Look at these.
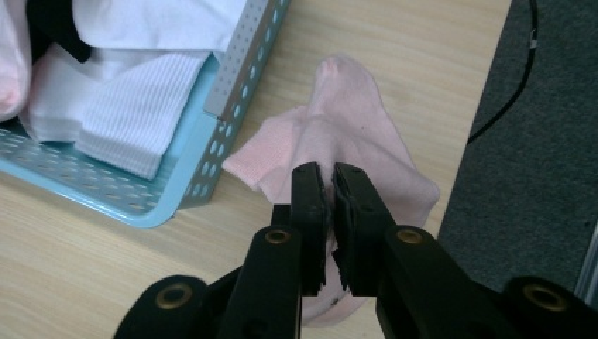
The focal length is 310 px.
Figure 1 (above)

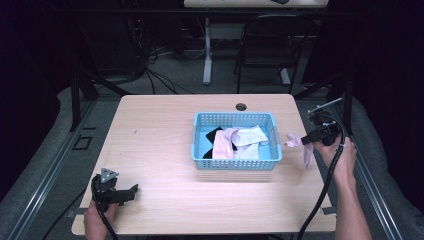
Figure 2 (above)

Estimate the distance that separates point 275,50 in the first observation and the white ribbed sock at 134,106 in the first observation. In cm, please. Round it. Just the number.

12

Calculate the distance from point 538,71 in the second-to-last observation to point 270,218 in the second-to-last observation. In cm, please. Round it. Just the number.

99

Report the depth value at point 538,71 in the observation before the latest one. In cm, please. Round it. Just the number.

86

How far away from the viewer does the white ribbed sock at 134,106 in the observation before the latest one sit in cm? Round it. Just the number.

23

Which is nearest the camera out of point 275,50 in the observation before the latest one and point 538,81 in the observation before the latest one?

point 275,50 in the observation before the latest one

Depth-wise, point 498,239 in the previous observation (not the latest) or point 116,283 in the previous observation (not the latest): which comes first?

point 116,283 in the previous observation (not the latest)

